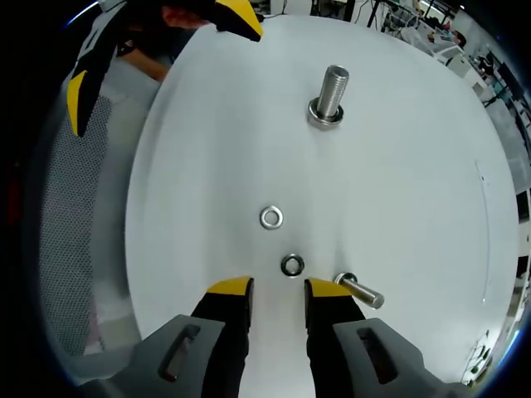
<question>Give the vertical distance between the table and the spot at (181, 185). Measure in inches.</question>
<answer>0.0 in</answer>
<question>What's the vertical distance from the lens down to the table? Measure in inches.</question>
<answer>5.7 in</answer>
